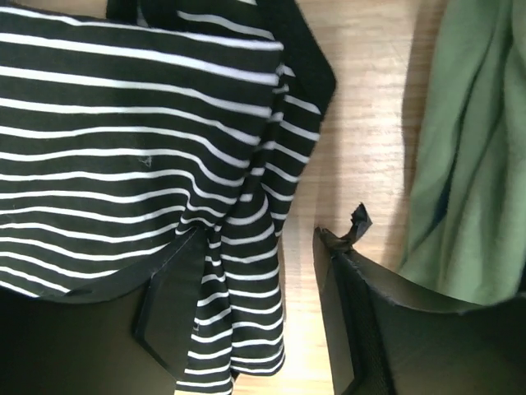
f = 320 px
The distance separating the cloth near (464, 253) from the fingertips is 8.2 cm.
